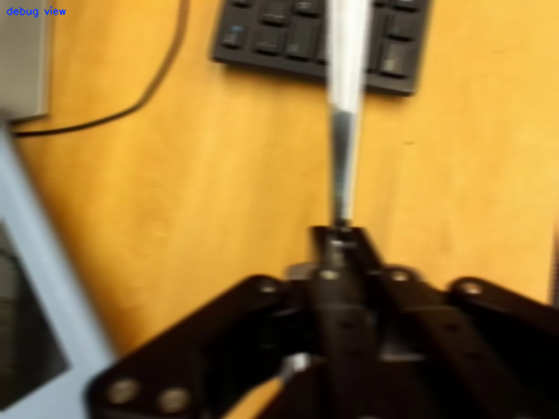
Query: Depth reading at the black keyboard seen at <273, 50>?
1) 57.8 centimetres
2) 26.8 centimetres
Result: 2)
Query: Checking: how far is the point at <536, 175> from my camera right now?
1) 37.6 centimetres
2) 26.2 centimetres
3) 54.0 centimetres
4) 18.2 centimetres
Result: 2)
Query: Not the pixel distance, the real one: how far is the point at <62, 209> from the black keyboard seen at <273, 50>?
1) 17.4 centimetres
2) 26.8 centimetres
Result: 1)
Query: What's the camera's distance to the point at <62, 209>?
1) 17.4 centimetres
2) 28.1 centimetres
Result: 2)
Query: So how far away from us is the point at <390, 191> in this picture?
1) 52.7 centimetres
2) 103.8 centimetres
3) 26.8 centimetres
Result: 3)
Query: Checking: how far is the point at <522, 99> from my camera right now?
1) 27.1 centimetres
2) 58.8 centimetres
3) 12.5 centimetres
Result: 1)
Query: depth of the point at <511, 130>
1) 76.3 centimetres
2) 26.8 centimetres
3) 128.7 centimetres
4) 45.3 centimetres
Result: 2)
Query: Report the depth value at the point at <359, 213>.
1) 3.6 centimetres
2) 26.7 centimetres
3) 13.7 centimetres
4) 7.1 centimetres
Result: 2)
